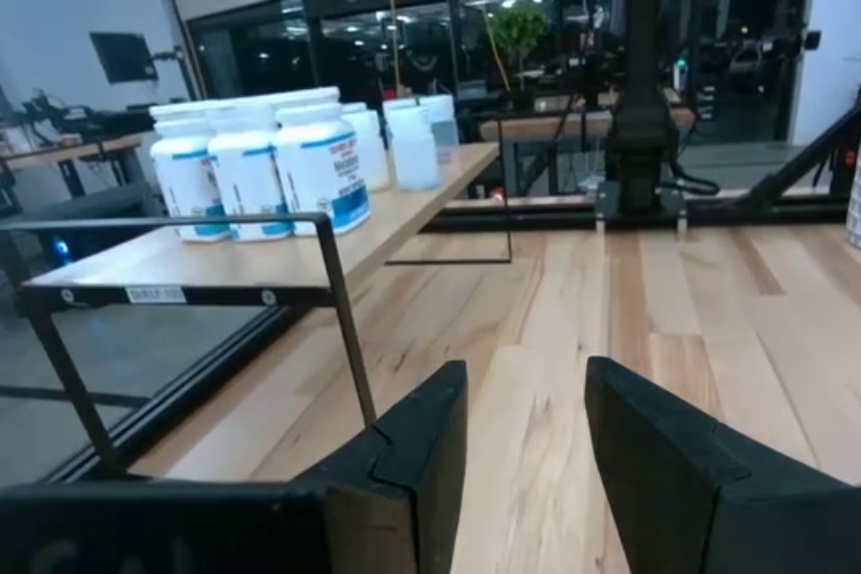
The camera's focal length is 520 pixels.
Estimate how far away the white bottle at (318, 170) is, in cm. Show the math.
Physical span ≈ 4.6 cm
Edge pixels: (282, 177), (360, 162)
Apparent span = √((360 − 282)² + (177 − 162)²) = 79 px
Distance from the camera = focal length × physical span ÷ apparent span = 520 × 4.6 ÷ 79 = 30.3 cm
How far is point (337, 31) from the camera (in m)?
3.97
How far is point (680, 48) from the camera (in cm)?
229.7
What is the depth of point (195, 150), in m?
0.30
